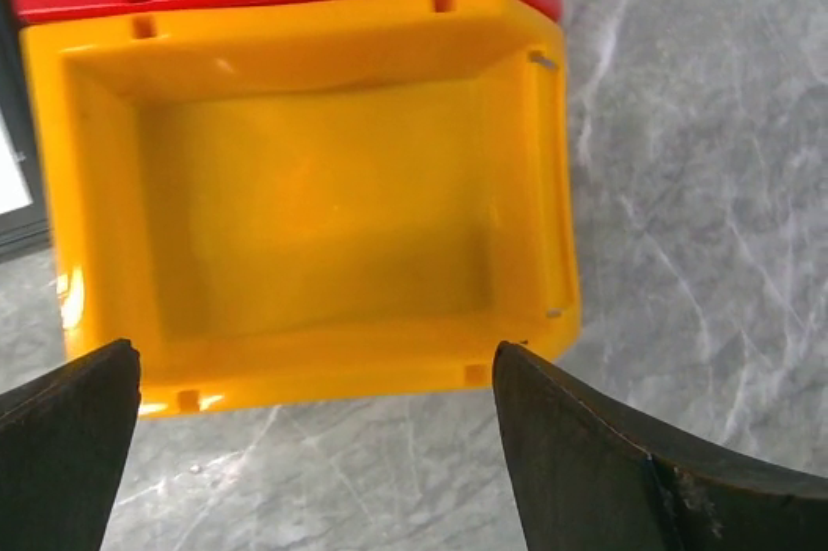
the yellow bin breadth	118 mm
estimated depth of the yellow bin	261 mm
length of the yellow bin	174 mm
